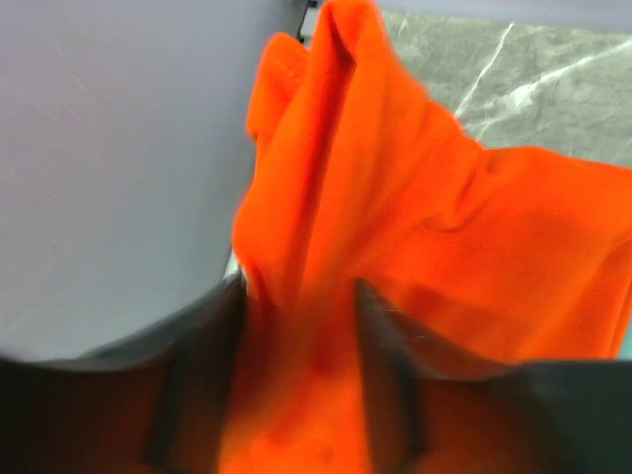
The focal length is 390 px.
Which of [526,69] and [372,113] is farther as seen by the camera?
[526,69]

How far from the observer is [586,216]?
166 millimetres

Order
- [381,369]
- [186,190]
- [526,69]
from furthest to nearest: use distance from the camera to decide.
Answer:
1. [186,190]
2. [526,69]
3. [381,369]

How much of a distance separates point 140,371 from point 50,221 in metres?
0.176

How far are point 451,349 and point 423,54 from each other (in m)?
0.226

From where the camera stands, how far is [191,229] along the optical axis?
295 millimetres

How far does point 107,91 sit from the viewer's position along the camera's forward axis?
20.5 centimetres

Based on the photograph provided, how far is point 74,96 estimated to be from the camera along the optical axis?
0.625 feet

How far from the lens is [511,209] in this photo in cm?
17.2

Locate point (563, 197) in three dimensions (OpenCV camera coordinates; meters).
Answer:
(0.111, -0.018, 0.170)

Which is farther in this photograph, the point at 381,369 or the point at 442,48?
the point at 442,48

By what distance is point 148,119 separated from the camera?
23.3 centimetres

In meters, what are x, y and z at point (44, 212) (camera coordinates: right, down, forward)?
(-0.137, -0.014, 0.194)

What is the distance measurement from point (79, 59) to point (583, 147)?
10.55 inches

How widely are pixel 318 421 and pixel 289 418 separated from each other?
0.036 ft

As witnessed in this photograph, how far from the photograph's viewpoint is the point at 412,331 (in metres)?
0.092

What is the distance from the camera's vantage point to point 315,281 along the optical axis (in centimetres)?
13.7

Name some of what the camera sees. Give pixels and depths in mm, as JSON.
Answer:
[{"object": "orange t-shirt", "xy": [444, 227], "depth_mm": 167}]
